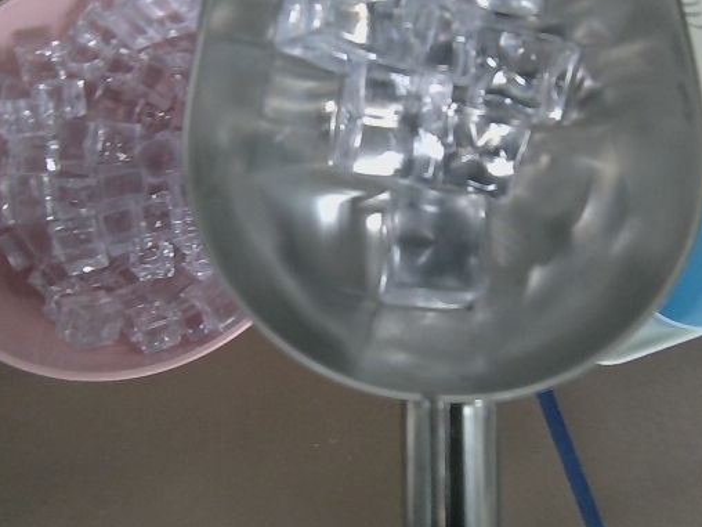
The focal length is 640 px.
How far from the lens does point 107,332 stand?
0.32 meters

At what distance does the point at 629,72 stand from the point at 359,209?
7.4cm

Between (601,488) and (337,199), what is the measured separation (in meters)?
0.28

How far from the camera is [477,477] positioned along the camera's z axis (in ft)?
0.35

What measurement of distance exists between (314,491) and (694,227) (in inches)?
11.38

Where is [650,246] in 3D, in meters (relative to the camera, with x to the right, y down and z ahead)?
(0.059, -0.003, 0.123)

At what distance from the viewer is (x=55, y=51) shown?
33.7 centimetres

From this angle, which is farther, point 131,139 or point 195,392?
point 195,392

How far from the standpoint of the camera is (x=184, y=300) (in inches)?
12.46

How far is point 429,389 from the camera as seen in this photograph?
0.11 m

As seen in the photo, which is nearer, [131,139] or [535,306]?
[535,306]

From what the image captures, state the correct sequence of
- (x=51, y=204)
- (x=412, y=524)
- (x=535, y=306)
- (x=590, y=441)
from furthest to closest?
(x=590, y=441), (x=51, y=204), (x=535, y=306), (x=412, y=524)

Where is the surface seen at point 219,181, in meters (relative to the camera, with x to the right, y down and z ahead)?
(-0.027, -0.017, 0.132)

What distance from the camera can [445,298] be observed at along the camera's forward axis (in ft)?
0.47

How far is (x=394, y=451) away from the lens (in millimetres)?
361

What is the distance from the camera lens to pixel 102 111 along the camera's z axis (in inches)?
13.52

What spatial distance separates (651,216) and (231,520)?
303 millimetres

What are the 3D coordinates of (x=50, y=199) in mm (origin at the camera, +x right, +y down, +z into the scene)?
(-150, -32, 328)

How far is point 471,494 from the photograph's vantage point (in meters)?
0.10

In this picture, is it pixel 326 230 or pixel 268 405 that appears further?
pixel 268 405

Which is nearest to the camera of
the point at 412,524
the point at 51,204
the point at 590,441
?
the point at 412,524

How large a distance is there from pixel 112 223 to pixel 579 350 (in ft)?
0.85

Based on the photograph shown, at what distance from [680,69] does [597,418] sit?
0.864 feet
